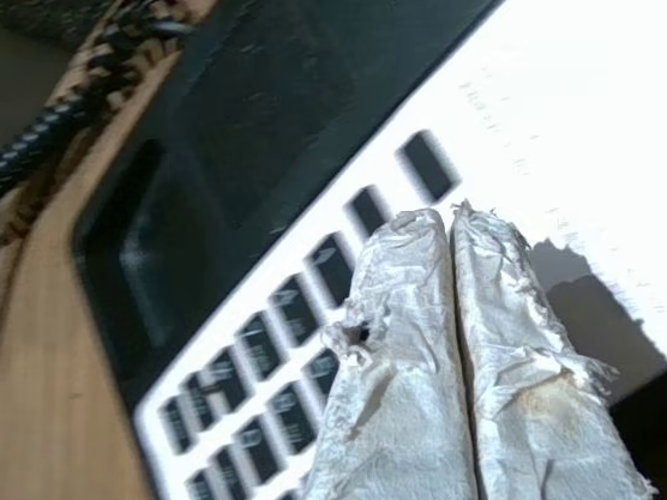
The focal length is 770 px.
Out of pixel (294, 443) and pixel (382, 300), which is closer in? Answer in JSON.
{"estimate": "pixel (382, 300)"}
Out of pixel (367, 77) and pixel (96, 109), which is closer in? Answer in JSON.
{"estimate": "pixel (367, 77)"}
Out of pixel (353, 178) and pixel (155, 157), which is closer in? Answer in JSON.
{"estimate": "pixel (353, 178)"}
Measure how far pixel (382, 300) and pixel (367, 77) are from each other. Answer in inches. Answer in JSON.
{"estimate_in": 3}
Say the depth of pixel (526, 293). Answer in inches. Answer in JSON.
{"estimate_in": 4}
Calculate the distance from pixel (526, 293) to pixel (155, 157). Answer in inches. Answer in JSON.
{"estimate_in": 7}
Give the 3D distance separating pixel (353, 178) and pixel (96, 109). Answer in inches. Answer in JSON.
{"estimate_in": 7}
